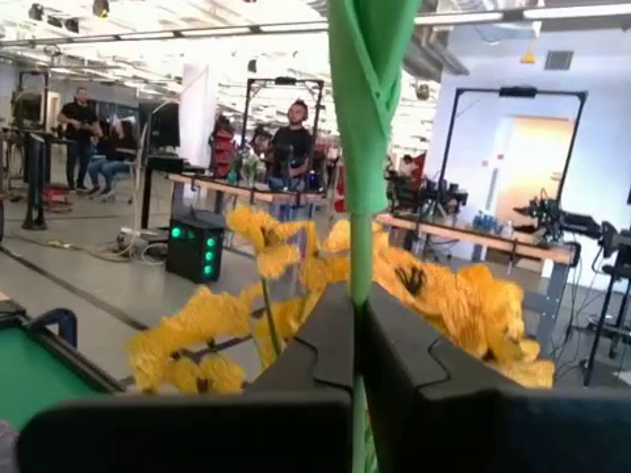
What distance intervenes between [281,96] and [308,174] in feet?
3.791

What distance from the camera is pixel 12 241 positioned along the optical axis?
383.5 centimetres

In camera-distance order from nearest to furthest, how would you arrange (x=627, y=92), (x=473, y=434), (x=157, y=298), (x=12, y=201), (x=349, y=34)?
(x=473, y=434) → (x=349, y=34) → (x=157, y=298) → (x=627, y=92) → (x=12, y=201)

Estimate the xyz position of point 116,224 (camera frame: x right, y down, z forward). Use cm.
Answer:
(-228.3, -14.4, 480.9)

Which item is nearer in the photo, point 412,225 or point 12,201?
point 412,225

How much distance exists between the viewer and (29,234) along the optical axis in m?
4.101

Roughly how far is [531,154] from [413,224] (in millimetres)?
1340

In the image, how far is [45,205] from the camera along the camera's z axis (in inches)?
182.51

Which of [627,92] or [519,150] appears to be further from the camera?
[627,92]

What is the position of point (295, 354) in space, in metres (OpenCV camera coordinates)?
(-0.003, 0.019, 0.069)

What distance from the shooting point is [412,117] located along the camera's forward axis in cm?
455.6

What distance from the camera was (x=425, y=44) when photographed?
14.714ft

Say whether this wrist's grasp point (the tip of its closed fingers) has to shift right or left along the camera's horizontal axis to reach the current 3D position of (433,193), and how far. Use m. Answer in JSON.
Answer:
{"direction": "right", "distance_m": 0.819}

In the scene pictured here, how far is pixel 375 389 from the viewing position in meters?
0.082

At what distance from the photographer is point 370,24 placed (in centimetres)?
8.3

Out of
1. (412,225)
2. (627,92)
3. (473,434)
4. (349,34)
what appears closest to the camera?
(473,434)

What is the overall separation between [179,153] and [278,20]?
1.923m

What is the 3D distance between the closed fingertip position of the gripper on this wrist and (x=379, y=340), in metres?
0.033

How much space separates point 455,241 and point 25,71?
194.65 inches

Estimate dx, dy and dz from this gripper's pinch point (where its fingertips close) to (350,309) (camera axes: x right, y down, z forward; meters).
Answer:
(0.000, -0.003, -0.023)

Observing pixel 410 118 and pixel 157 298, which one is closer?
pixel 157 298

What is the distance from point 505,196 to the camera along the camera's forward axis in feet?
11.304

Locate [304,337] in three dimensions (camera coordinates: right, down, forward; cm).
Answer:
(-0.2, 1.7, 7.4)

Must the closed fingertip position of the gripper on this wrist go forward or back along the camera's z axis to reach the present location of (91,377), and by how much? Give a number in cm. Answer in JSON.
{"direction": "forward", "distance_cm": 45.5}

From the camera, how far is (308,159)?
350.9 cm

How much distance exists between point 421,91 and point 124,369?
3.874 meters

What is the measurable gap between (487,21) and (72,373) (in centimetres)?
462.2
